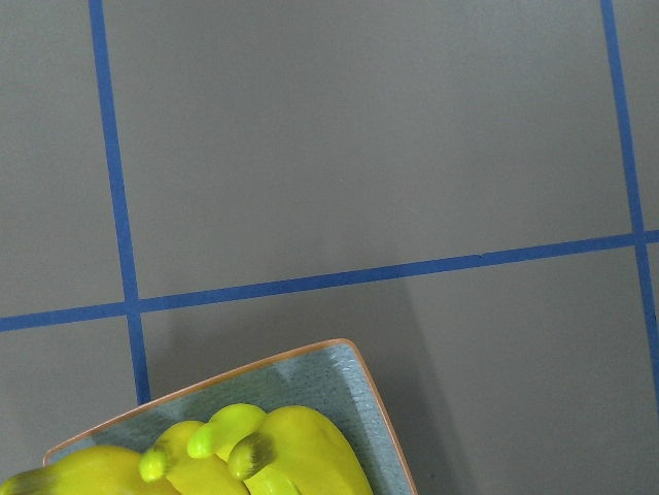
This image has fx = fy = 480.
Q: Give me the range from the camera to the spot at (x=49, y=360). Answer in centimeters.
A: 35.7
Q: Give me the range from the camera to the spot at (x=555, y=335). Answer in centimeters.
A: 38.8
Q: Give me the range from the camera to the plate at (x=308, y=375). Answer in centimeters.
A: 31.5
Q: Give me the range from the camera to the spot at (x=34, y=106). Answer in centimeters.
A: 36.0
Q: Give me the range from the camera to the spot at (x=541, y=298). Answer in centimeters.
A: 38.8
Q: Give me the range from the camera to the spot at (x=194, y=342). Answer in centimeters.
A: 36.6
